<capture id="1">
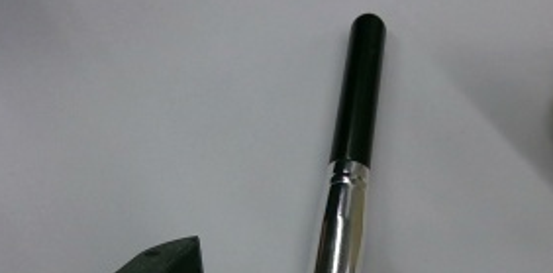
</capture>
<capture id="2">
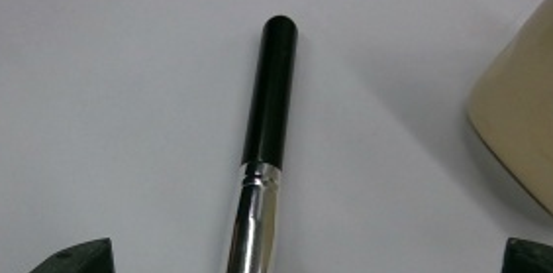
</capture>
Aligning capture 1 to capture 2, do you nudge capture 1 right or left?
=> Left
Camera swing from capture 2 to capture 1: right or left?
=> Left
